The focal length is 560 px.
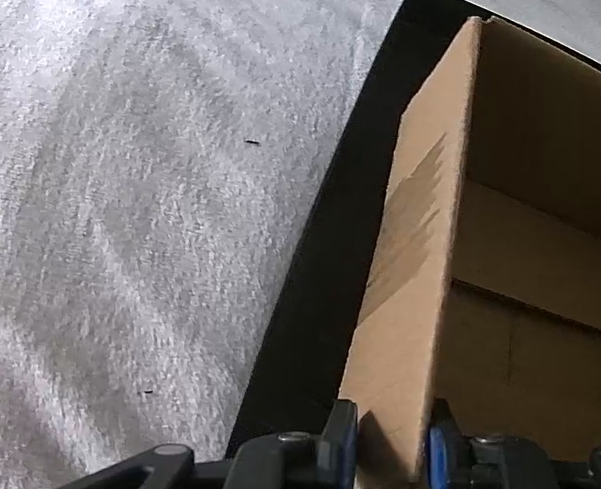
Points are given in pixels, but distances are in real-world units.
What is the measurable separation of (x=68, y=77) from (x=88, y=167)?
7.5 centimetres

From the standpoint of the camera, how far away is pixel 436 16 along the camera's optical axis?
1.181 ft

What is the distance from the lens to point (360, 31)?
0.366 metres

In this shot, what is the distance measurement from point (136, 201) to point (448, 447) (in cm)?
21.1

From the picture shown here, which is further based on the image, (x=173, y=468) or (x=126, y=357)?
(x=126, y=357)

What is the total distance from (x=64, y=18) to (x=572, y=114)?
32.2cm

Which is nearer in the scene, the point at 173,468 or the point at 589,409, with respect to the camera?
the point at 173,468

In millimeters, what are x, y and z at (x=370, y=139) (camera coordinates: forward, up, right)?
(296, 56, 37)

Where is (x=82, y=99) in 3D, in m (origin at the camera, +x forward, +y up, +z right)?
(0.300, 0.083, -0.128)

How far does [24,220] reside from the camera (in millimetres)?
254

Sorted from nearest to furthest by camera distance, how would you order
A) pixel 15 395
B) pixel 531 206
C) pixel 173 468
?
pixel 173 468 → pixel 15 395 → pixel 531 206

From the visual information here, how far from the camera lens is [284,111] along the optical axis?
12.38 inches

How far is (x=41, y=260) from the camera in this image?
24.5cm

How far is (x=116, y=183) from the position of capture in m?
0.273

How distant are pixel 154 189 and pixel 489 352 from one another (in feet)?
0.578

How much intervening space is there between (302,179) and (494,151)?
0.099 m

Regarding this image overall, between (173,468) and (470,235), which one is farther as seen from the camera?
(470,235)

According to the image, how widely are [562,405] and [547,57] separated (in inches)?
5.77

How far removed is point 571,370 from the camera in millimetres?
218

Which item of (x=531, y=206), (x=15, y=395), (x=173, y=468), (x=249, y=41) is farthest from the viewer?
(x=249, y=41)

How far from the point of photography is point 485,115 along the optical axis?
23.4cm

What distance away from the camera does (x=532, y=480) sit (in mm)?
77

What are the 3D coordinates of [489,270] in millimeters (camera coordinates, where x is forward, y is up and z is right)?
(233, -11, 81)
